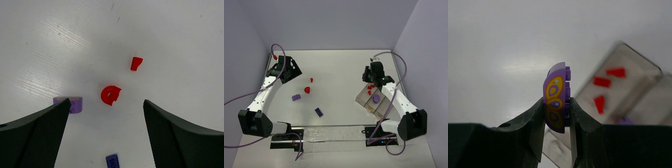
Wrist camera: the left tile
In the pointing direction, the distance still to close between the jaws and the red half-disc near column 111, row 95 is 10 centimeters.
